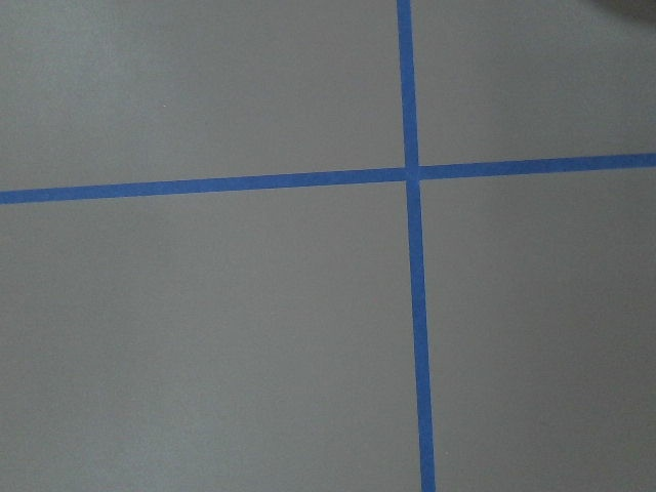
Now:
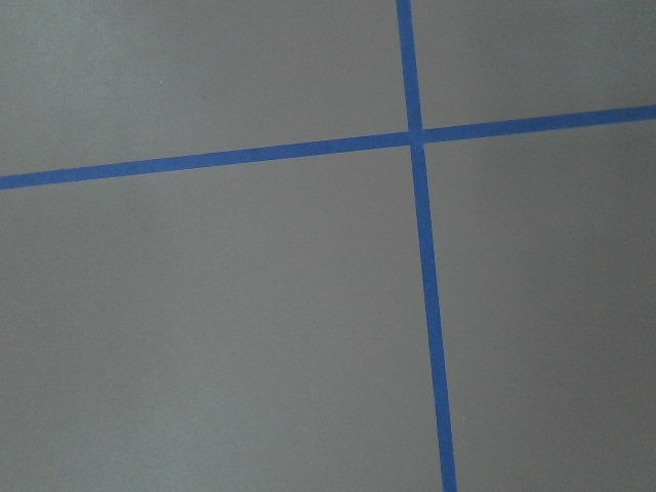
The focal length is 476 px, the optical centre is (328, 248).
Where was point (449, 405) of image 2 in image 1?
[433, 437]
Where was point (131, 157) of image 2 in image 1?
[132, 178]
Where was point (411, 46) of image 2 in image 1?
[411, 84]
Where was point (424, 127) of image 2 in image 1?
[421, 164]
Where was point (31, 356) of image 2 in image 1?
[23, 370]
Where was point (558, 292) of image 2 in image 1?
[544, 331]
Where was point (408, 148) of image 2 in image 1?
[404, 183]
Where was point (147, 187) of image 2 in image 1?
[145, 208]
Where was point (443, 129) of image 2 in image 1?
[439, 167]
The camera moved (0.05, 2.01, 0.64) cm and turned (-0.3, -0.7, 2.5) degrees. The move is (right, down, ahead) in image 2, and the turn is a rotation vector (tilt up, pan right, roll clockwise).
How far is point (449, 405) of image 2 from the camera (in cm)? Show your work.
Same point in image 1: (433, 437)
Lens distortion: small
Corrected for the turn = (433, 437) rotated by (0.3, 0.7, -2.5) degrees = (447, 430)
Disparity in y = 430 - 405 = 25 px
Pixels from centre = 430 - 248 = 182 px
Depth = (focal length · move down - pixels from centre · move ahead) / disparity = (476 · 2.01 - 182 · 0.64) / 25 = (956.76 - 116.48) / 25 = 840.28 / 25 = 33.6 cm
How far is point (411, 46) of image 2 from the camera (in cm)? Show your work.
Same point in image 1: (411, 84)
Lens distortion: small
Corrected for the turn = (411, 84) rotated by (0.3, 0.7, -2.5) degrees = (410, 77)
Disparity in y = 77 - 46 = 31 px
Pixels from centre = 77 - 248 = -171 px
Depth = (focal length · move down - pixels from centre · move ahead) / disparity = (476 · 2.01 - (-171) · 0.64) / 31 = (956.76 - (-109.44)) / 31 = 1066.2 / 31 = 34.4 cm
